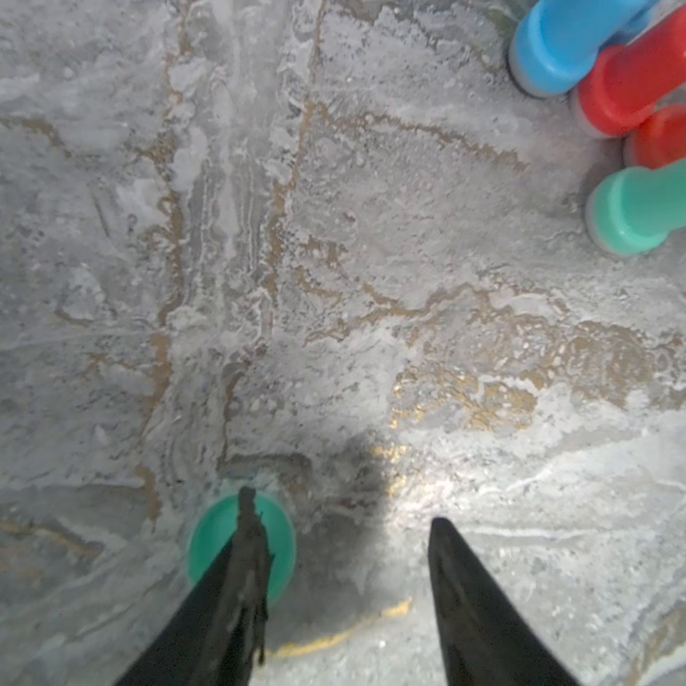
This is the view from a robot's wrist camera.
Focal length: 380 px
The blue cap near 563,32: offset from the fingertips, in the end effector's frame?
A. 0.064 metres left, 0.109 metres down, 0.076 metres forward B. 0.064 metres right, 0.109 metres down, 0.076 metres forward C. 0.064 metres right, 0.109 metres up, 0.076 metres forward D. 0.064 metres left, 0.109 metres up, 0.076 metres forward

C. 0.064 metres right, 0.109 metres up, 0.076 metres forward

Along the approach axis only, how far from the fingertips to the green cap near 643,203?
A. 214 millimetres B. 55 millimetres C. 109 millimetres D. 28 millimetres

B. 55 millimetres

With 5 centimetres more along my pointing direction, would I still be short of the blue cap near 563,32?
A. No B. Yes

B. Yes

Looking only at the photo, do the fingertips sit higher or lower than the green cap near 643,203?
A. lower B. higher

A. lower

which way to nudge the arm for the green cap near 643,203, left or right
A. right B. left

A. right

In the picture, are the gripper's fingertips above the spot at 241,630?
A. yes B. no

A. yes

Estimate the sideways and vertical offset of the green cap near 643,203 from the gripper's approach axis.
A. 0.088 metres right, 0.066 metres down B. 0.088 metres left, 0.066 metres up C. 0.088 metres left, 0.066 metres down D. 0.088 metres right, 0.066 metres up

D. 0.088 metres right, 0.066 metres up

